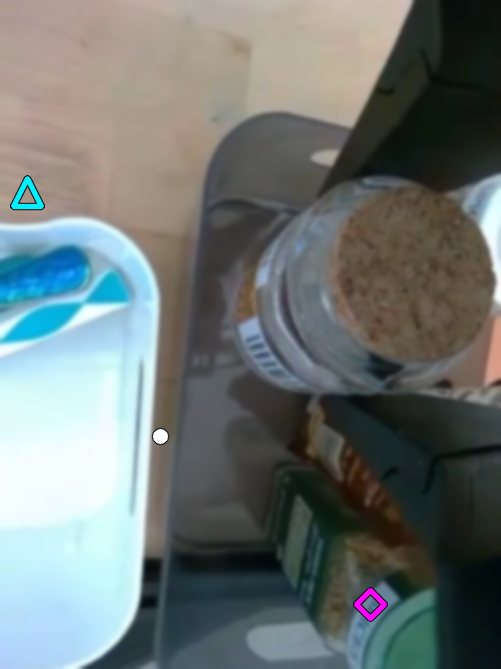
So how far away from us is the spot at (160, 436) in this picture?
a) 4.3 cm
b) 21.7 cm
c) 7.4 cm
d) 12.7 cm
b)
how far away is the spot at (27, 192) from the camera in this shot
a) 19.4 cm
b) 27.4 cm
a)
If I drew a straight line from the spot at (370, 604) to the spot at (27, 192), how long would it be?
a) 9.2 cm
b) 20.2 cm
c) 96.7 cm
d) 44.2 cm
b)
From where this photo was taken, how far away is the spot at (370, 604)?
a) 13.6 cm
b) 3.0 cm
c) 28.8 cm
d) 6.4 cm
a)
